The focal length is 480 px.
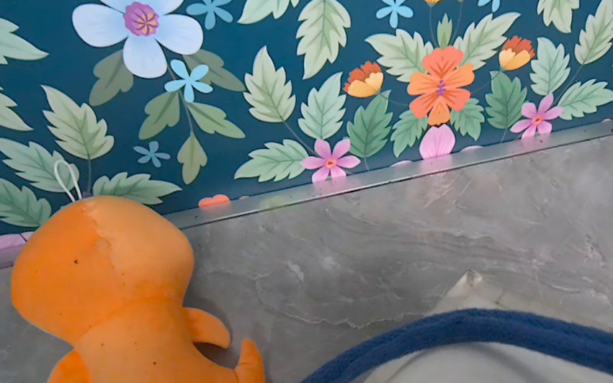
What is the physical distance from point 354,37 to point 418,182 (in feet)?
0.510

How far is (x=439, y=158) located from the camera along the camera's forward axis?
21.28 inches

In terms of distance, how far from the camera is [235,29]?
446 millimetres

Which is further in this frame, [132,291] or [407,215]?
[407,215]

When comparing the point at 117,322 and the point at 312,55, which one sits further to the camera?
the point at 312,55

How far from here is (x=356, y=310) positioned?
43.3 centimetres

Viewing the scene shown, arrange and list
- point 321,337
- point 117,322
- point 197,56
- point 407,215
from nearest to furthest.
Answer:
1. point 117,322
2. point 321,337
3. point 197,56
4. point 407,215

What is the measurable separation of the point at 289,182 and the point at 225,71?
13.6 centimetres

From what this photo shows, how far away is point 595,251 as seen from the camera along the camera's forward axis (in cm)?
42.7

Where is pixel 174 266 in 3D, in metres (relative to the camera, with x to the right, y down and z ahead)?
(-0.103, 0.060, 0.424)

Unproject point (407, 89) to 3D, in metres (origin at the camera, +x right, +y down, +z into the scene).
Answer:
(0.106, -0.096, 0.500)

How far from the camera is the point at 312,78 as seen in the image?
1.579ft

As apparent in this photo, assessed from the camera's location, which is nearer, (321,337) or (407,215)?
(321,337)

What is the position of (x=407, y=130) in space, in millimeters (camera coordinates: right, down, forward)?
(113, -61, 533)

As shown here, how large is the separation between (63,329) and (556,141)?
20.13 inches

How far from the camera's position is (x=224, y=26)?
44.4 centimetres

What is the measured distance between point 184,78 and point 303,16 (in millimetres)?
116

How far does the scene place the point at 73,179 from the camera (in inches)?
20.99

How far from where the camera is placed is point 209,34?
0.446 m

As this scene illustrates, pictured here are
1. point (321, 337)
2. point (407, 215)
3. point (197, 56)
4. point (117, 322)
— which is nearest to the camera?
point (117, 322)

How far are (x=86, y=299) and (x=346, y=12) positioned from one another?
298mm

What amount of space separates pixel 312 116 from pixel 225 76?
8.8 cm

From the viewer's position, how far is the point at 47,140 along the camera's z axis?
496mm
